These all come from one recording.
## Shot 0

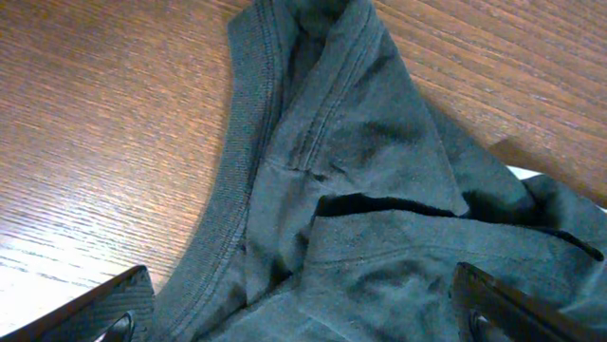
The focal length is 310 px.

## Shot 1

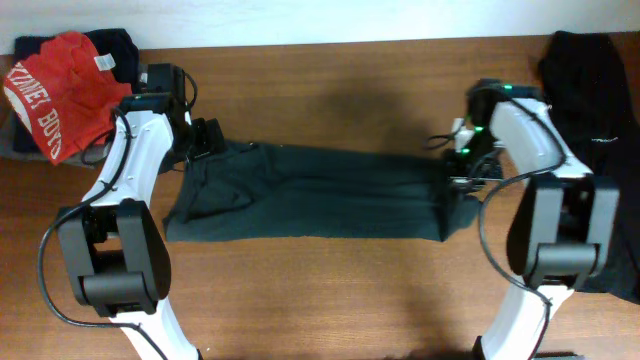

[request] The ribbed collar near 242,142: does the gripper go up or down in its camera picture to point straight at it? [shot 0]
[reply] up
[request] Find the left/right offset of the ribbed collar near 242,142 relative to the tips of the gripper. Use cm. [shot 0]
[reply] left 3.1
